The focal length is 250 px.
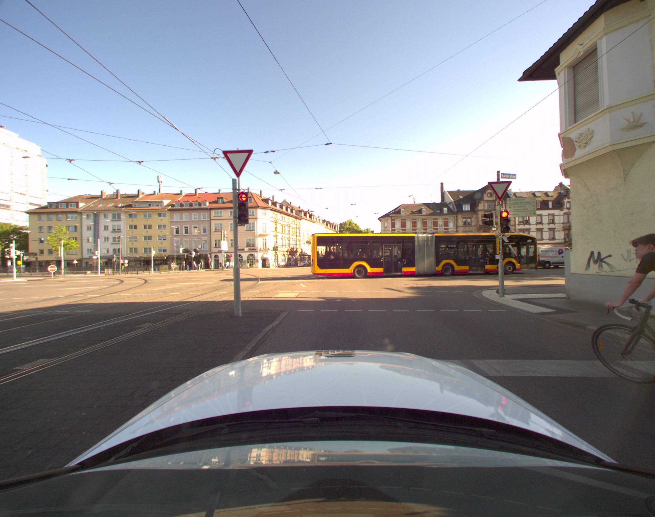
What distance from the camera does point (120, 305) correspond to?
26.8 feet

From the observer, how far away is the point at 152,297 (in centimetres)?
988

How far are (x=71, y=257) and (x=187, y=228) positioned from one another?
28.7 metres

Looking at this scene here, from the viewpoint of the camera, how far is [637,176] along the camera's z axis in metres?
5.87

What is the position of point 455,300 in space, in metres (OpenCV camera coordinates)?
(4.23, 1.48, 8.41)

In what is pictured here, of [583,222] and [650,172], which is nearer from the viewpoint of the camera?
[650,172]

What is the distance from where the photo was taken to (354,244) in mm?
17548

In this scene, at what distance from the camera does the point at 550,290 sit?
9.66m

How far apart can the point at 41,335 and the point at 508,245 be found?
78.6 ft

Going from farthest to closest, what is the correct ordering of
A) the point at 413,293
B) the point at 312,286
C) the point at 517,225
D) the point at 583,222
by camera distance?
the point at 517,225, the point at 312,286, the point at 413,293, the point at 583,222

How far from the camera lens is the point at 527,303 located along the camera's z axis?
7.57m

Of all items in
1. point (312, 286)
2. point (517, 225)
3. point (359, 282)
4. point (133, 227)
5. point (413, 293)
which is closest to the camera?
point (413, 293)

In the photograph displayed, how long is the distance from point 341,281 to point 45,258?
8209cm

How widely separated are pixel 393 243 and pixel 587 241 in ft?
35.9

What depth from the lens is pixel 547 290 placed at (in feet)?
31.8

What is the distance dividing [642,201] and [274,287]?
41.1ft

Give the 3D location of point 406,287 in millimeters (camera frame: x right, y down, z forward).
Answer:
(3684, 1476, 12133)

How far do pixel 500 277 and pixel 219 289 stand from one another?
56.9 feet

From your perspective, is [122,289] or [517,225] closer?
[122,289]

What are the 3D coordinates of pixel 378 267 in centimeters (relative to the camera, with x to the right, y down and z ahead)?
(367, 84, 1939)

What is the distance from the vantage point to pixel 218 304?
7.98 meters

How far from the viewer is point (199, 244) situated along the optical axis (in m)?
58.3

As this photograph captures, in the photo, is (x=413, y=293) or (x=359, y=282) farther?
(x=359, y=282)
